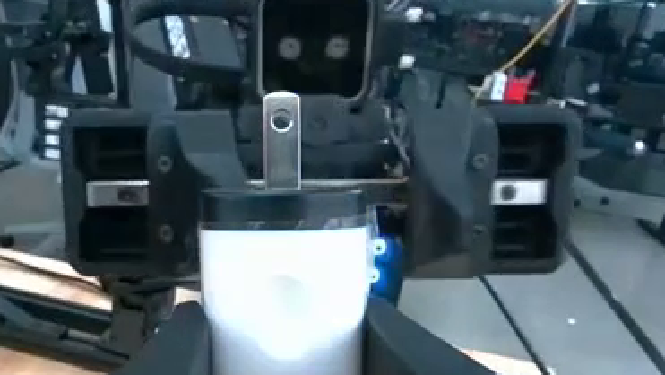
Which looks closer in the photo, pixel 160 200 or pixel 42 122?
pixel 160 200

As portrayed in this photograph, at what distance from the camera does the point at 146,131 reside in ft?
0.644

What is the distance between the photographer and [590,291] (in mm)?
3077

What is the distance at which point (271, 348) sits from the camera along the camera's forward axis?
0.095m

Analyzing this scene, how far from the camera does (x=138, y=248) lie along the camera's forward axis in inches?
8.30

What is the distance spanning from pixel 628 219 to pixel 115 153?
15.346 feet

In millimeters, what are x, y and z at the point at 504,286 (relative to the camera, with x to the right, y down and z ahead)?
(823, 486, 2970)

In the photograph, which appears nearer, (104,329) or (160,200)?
(160,200)

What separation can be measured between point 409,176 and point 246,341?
117 mm

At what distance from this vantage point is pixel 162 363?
0.075 metres

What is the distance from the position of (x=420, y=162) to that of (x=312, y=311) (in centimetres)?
10.3

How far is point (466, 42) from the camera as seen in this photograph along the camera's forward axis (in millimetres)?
4302

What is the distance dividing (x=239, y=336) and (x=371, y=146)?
0.140 m

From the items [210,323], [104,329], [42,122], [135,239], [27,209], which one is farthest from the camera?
[27,209]

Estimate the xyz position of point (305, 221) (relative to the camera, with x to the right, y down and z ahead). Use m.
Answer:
(-0.005, 0.006, 0.095)

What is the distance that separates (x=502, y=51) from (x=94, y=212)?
4.340 metres

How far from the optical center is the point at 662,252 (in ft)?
12.559

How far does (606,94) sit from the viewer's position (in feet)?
12.976

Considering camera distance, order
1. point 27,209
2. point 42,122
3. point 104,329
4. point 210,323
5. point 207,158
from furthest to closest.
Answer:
point 27,209 → point 42,122 → point 104,329 → point 207,158 → point 210,323

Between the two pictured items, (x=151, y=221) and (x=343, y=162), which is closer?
(x=151, y=221)

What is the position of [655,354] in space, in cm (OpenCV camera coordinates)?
(129.0, 68.1, 252.6)

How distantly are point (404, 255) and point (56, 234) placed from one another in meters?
2.411

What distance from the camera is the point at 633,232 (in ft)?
13.598
